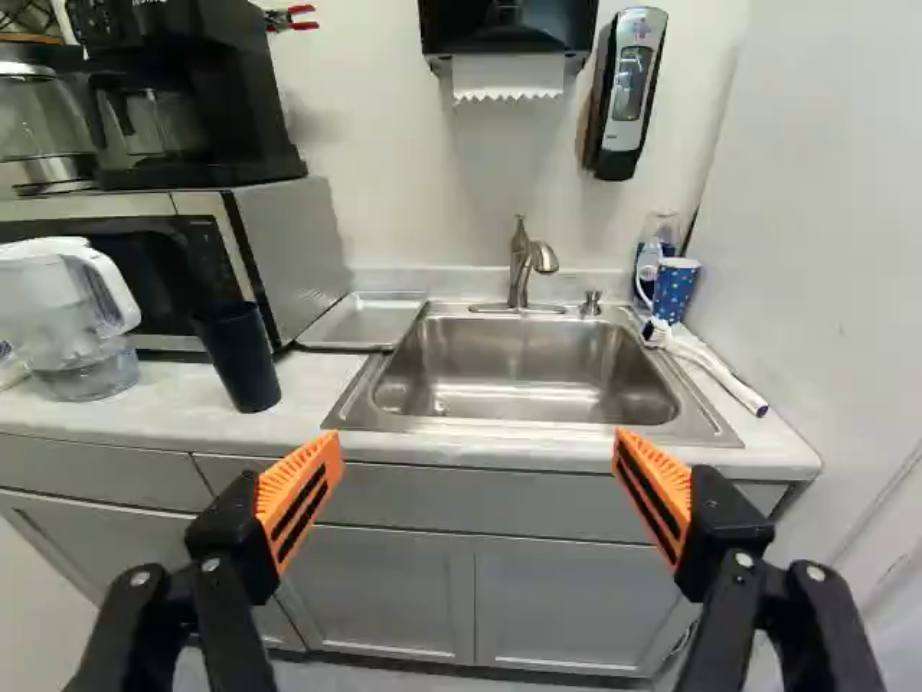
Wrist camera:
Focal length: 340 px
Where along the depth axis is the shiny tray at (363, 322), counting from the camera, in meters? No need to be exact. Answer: Roughly 0.79 m from the viewpoint.
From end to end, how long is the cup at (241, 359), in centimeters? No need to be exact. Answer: Roughly 17 cm at its longest.
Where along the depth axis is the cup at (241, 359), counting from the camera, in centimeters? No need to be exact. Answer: That's 48 cm.
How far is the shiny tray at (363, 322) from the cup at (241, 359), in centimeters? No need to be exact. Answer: My estimate is 33 cm.
